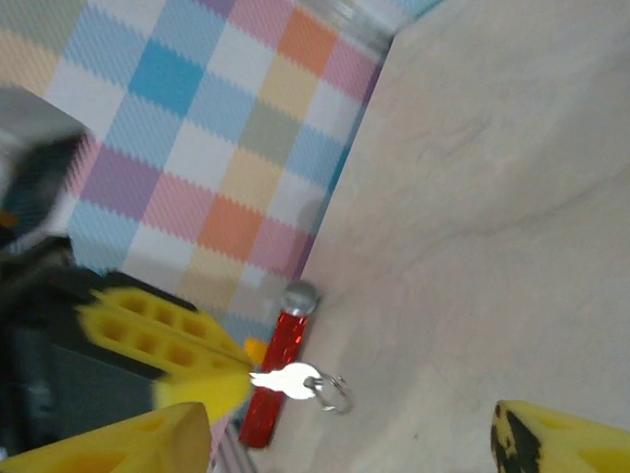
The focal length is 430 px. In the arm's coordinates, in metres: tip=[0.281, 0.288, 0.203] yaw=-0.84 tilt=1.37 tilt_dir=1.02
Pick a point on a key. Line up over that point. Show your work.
Key: pixel (288, 380)
Spot straight below the gripper: right of the picture
Error right in the picture ≈ -0.068 m
Error up in the picture ≈ 0.046 m
Picture right, in the arm's axes = (cos(yaw), sin(yaw)) = (cos(-0.84), sin(-0.84)) = (0.667, -0.745)
Picture up, in the arm's axes = (-sin(yaw), cos(yaw)) = (0.745, 0.667)
Move = error right × picture right + error up × picture up = -0.068 × (0.667, -0.745) + 0.046 × (0.745, 0.667) = (-0.011, 0.081) m
Target = tip + move = (0.281, 0.288) + (-0.011, 0.081) = (0.270, 0.369) m
Distance to move = √((-0.011)² + 0.081²) = 0.082 m
Lined up to begin with (within 0.02 m)? 0.082 ≥ 0.02, so no
